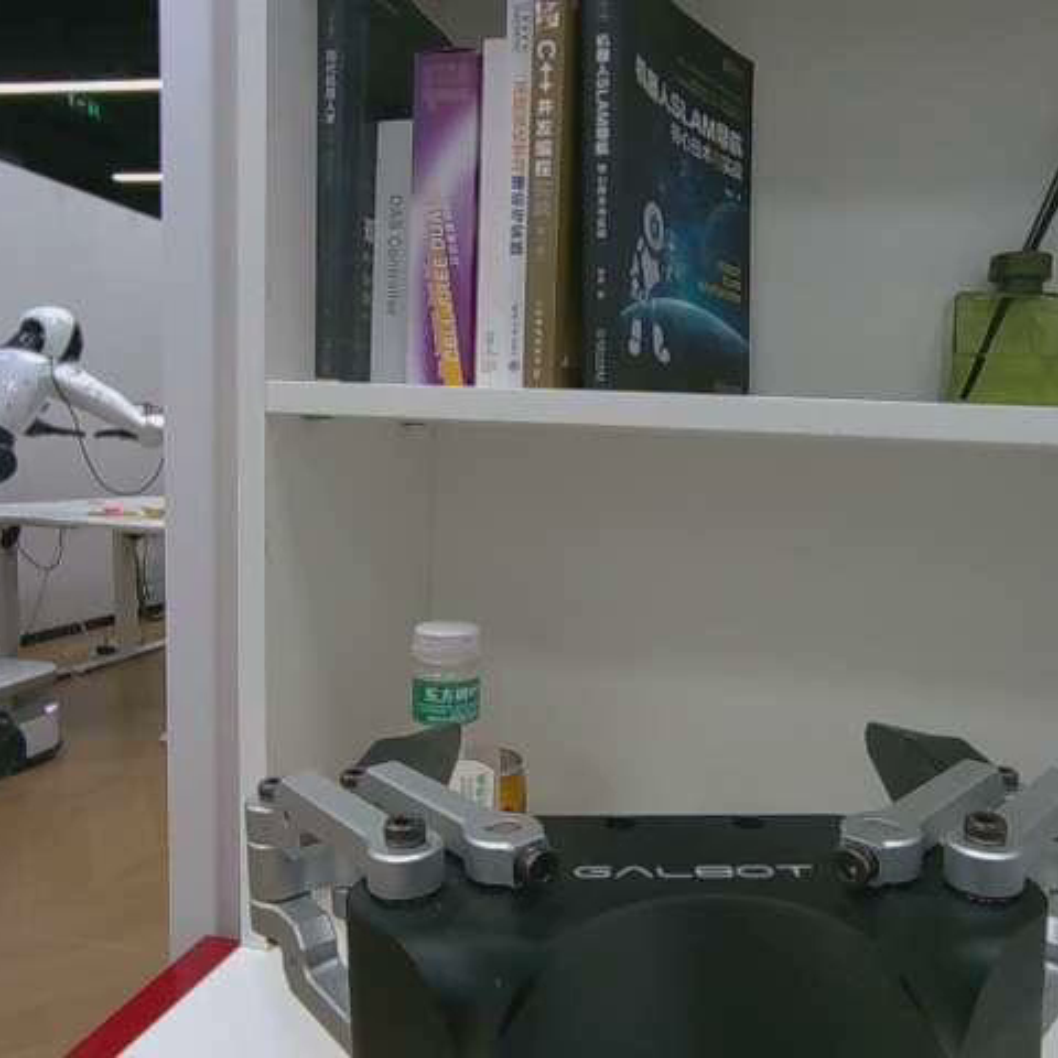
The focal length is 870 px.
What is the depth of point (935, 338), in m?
0.64
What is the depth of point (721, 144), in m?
0.60
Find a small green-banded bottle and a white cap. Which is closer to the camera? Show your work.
Small green-banded bottle: at (1037, 358), depth ≈ 59.2 cm
White cap: at (437, 640), depth ≈ 50.9 cm
Compare the depths: 50.9 < 59.2
Closer: white cap
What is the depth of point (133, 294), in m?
4.63
